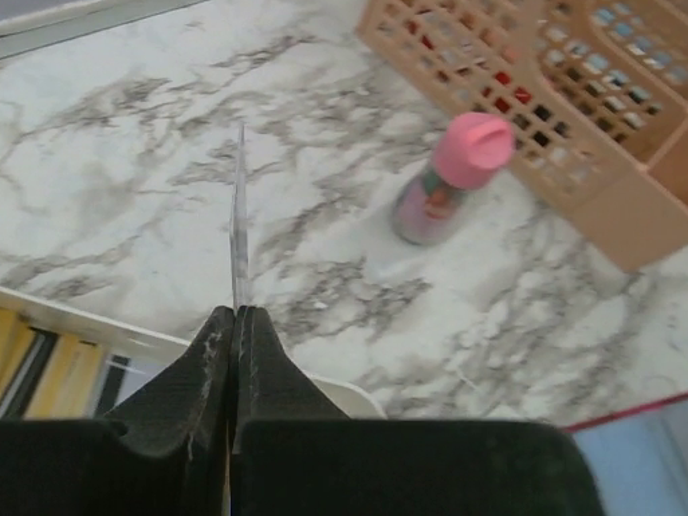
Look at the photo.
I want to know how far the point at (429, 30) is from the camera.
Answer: The camera is 48.6 centimetres from the point at (429, 30).
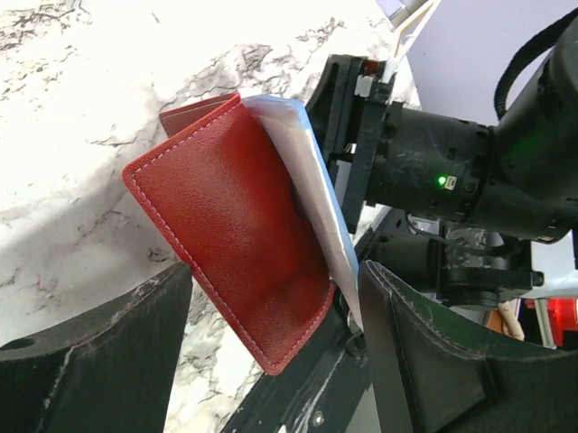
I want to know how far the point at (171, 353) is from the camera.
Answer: The camera is 12.1 centimetres from the point at (171, 353).
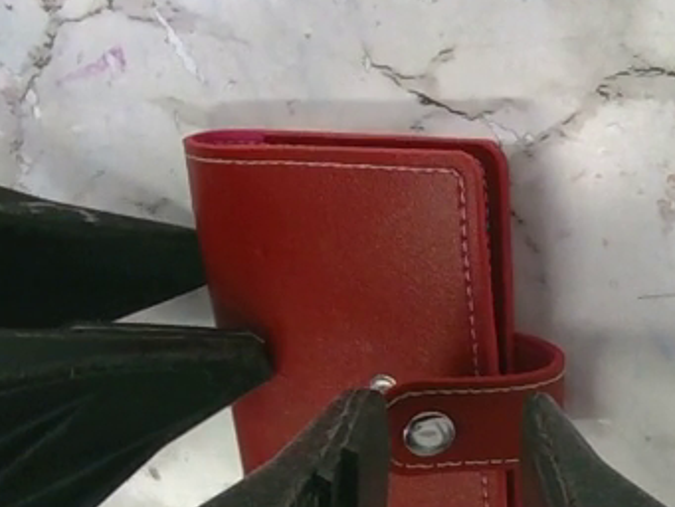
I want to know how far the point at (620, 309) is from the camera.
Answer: The camera is 16.3 centimetres from the point at (620, 309).
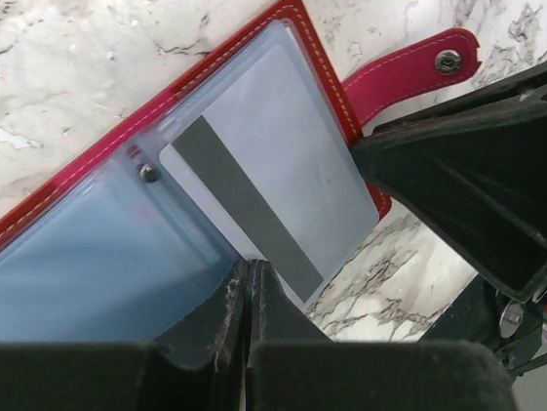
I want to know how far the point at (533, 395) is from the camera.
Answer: The camera is 35.8 centimetres from the point at (533, 395).
